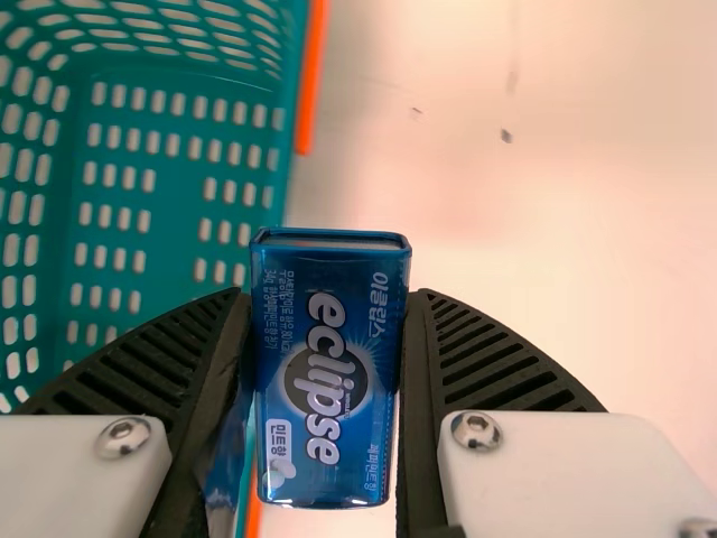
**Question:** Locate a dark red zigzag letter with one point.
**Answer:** I can't tell, because I don't see any dark red zigzag letter.

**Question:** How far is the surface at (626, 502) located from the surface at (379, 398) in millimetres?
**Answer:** 65 mm

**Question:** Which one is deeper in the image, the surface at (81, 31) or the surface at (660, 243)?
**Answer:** The surface at (81, 31)

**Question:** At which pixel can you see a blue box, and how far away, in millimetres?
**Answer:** (326, 382), 113 mm

